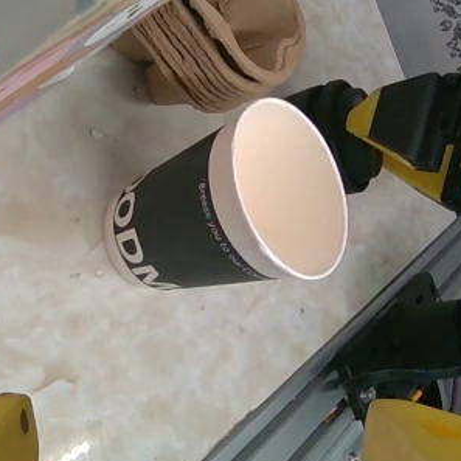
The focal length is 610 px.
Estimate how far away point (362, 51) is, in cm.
65.2
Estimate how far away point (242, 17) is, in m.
0.397
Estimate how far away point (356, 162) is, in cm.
45.1
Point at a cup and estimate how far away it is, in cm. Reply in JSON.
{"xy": [173, 225], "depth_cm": 29.2}
